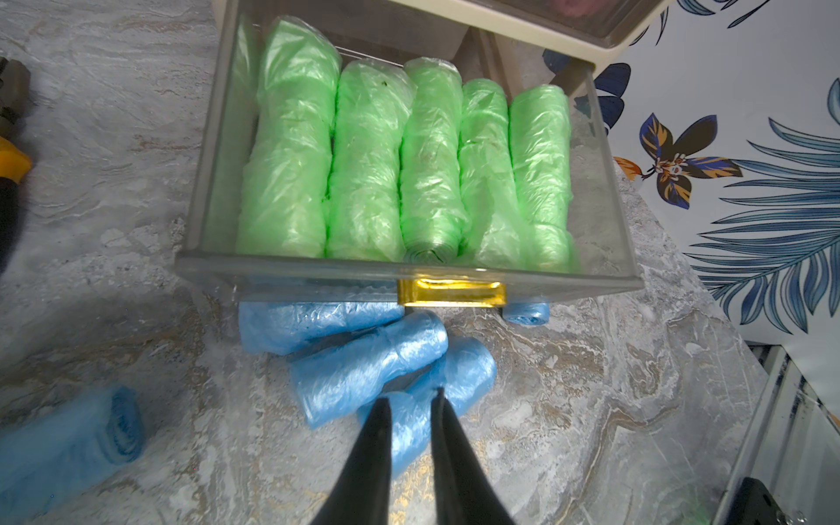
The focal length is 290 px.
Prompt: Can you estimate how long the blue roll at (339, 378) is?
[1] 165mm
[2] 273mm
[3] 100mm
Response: [3]

